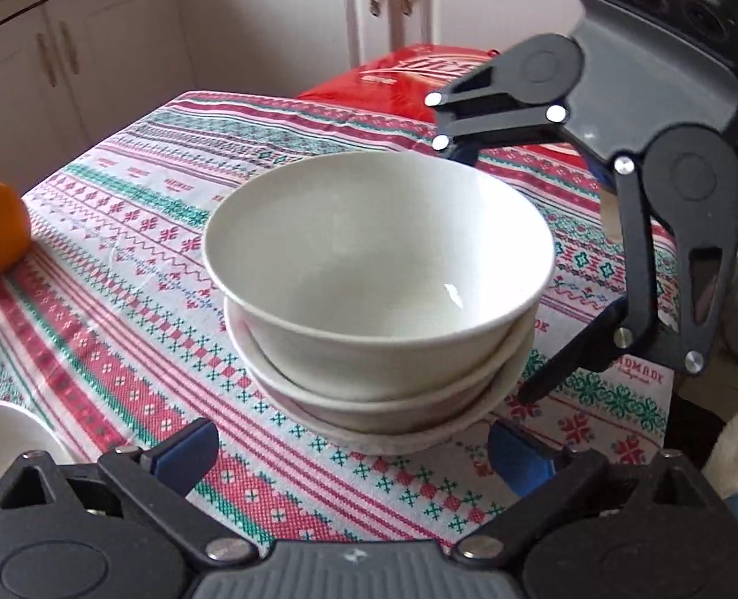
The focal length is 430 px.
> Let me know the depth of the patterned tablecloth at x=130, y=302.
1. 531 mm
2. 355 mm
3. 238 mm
3.
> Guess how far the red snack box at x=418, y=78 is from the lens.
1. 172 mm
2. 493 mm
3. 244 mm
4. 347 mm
2.
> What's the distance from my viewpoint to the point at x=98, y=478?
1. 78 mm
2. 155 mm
1.
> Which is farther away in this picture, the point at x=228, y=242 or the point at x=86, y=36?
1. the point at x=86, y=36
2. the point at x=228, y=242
1.
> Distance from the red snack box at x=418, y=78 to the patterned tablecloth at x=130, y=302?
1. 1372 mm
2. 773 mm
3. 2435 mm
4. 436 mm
4.
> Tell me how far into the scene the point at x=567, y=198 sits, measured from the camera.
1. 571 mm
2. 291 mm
2.
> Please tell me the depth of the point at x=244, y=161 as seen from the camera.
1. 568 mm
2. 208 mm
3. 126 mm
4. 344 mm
4.
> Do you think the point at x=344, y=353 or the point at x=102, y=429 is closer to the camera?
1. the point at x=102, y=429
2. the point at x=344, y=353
2.
